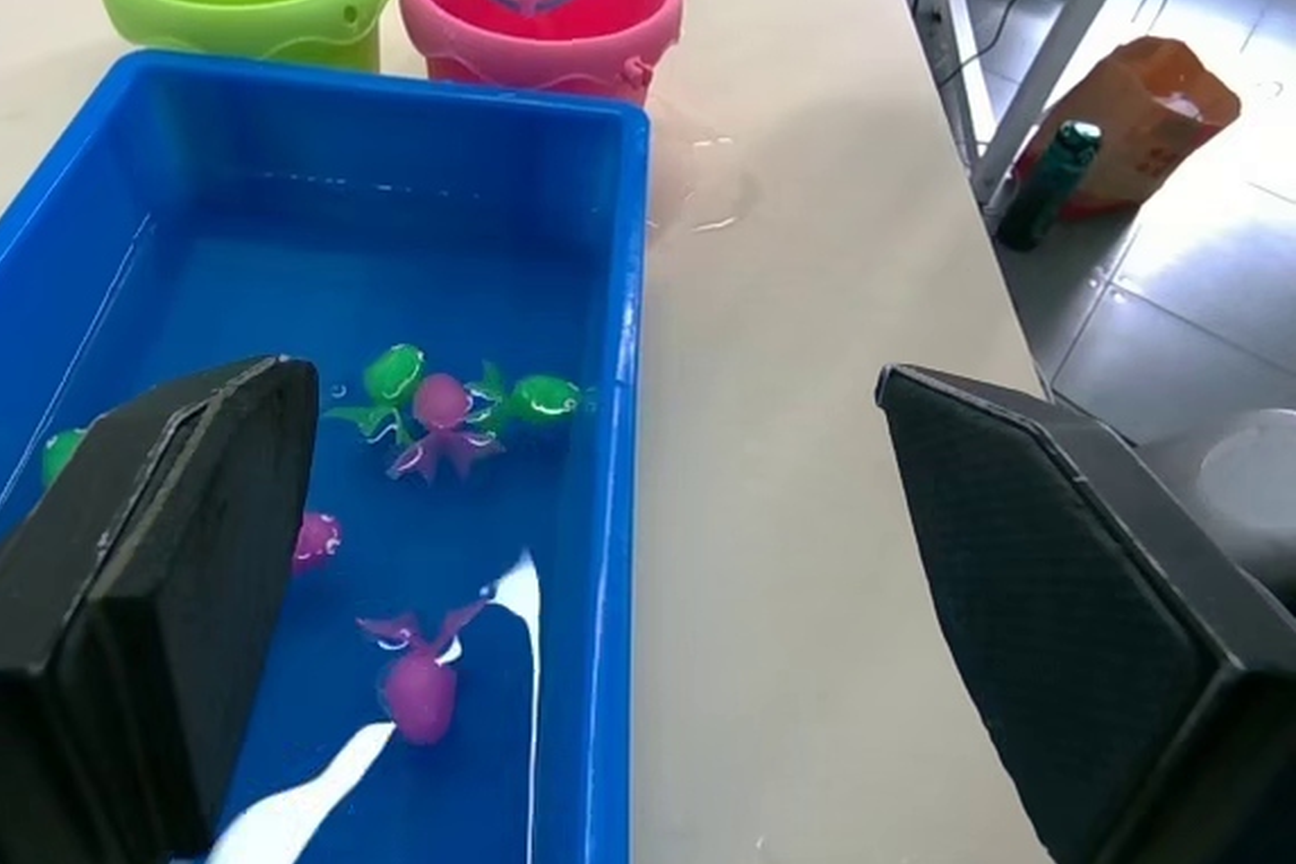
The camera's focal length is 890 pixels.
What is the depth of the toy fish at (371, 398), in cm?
28.6
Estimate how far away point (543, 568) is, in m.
0.26
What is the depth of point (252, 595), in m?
0.07
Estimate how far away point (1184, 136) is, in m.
1.23
